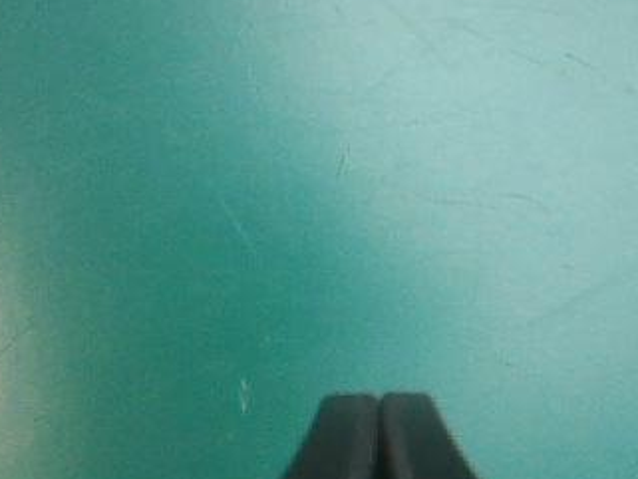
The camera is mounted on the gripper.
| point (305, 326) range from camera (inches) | 10.8 |
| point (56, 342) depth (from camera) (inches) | 10.7 |
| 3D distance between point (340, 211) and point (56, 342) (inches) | 3.3 |
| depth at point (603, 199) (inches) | 10.7 |
